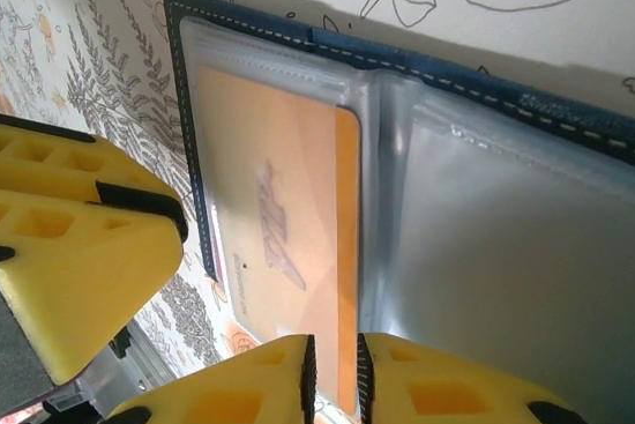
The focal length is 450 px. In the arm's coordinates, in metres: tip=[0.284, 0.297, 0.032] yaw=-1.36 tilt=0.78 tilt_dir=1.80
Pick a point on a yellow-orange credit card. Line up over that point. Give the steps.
Yellow-orange credit card: at (279, 150)
Going straight down, the gripper lands at: (361, 334)
Offset right in the image ≈ -0.024 m
Offset up in the image ≈ 0.036 m
Image right, in the arm's axes = (cos(yaw), sin(yaw)) = (cos(-1.36), sin(-1.36)) = (0.209, -0.978)
Image up, in the arm's axes = (-sin(yaw), cos(yaw)) = (0.978, 0.209)
Move = offset right × image right + offset up × image up = -0.024 × (0.209, -0.978) + 0.036 × (0.978, 0.209) = (0.030, 0.031) m
New position = tip + move = (0.284, 0.297) + (0.030, 0.031) = (0.314, 0.328) m
Length of the move = √(0.030² + 0.031²) = 0.043 m
Lined up before the move (within 0.02 m)? 0.043 ≥ 0.02, so no
